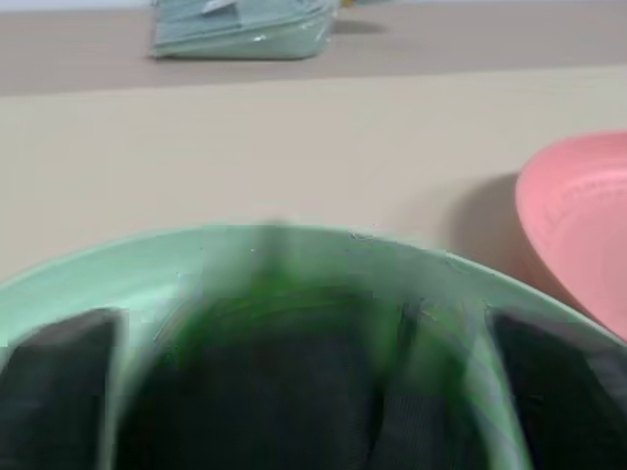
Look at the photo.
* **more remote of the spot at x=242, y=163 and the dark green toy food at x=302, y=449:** the spot at x=242, y=163
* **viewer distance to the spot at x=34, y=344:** 3.1 in
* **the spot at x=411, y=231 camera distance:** 9.1 in
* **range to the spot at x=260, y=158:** 10.8 in
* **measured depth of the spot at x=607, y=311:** 7.9 in
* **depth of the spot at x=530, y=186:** 9.7 in
